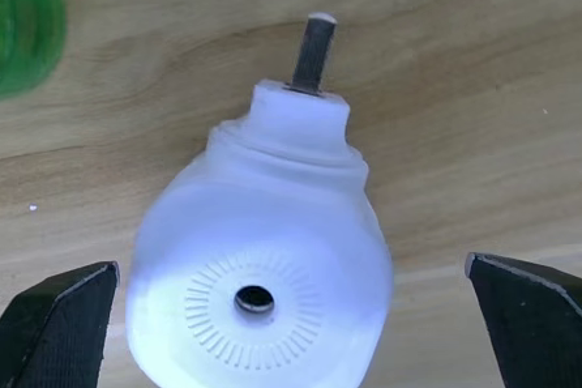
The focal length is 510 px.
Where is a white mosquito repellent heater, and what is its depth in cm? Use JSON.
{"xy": [260, 288], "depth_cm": 10.2}
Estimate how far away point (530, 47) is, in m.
0.119
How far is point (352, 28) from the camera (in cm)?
12.1
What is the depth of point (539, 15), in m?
0.117
